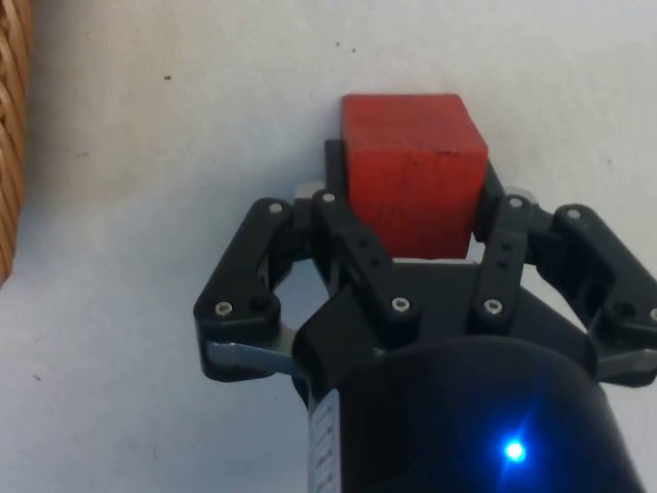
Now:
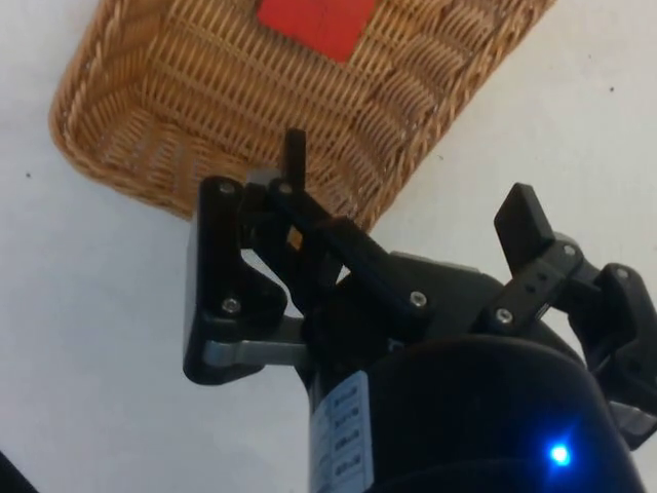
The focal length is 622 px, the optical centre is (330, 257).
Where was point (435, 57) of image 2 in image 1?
out of view
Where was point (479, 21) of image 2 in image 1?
out of view
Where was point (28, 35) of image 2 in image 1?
out of view
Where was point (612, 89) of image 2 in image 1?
out of view
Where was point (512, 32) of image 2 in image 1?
out of view
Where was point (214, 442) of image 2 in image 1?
out of view
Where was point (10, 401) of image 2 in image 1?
out of view
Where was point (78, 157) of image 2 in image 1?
out of view
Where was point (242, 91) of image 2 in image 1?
out of view
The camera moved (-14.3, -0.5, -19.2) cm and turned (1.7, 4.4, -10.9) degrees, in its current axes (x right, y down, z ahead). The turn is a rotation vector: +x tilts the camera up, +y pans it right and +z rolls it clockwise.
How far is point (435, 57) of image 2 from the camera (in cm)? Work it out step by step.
Match in image 1: out of view, so can't triangulate
Depth by eye ≈ 35.1 cm
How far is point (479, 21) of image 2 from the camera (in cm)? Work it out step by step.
Match in image 1: out of view, so can't triangulate
Depth by eye ≈ 33.3 cm
